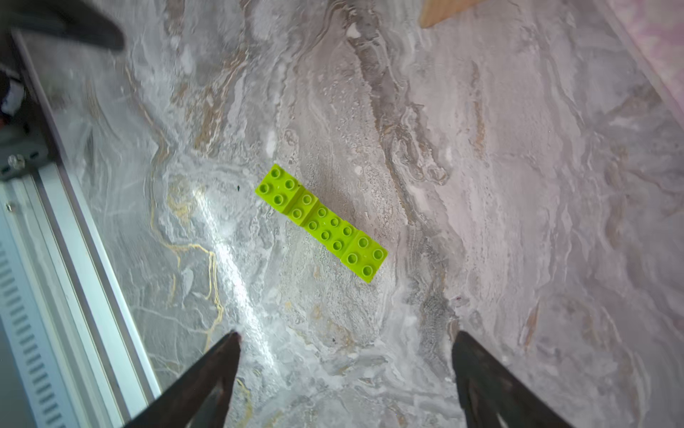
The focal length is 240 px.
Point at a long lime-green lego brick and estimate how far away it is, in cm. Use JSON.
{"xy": [359, 253], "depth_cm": 21.3}
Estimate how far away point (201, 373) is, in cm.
7.5
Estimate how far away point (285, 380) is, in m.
0.272
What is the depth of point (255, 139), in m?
0.304
